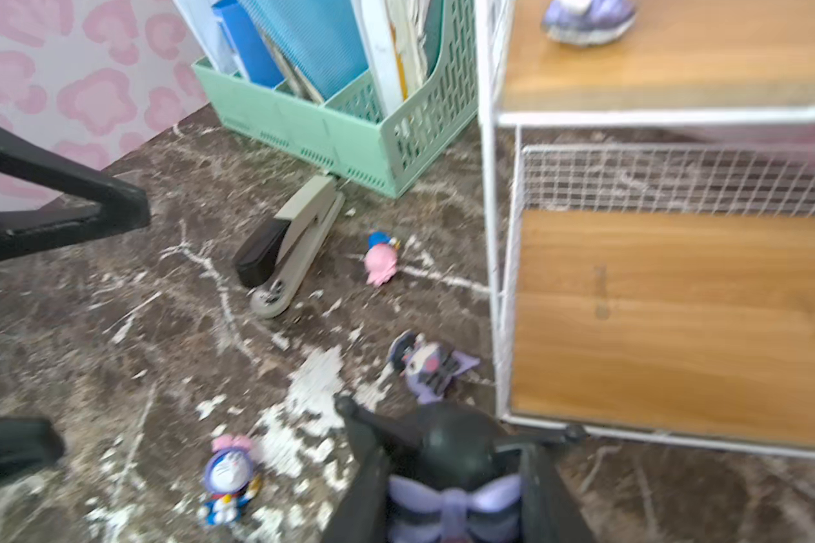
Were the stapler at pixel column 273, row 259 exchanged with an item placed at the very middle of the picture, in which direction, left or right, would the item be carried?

Left.

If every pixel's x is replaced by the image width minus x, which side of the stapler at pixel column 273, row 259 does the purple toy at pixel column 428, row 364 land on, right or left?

Left.

